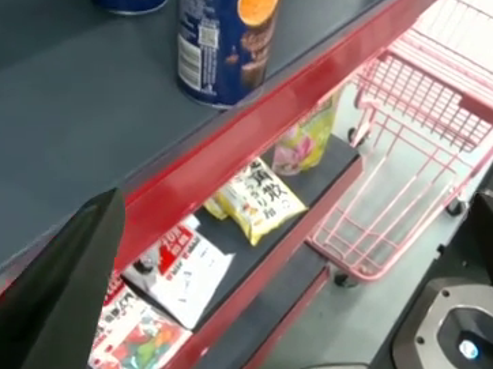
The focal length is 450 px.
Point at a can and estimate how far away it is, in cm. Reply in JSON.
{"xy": [229, 2], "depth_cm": 26.7}
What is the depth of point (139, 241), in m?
0.28
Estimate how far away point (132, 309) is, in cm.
62.3
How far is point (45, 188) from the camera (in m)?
0.26
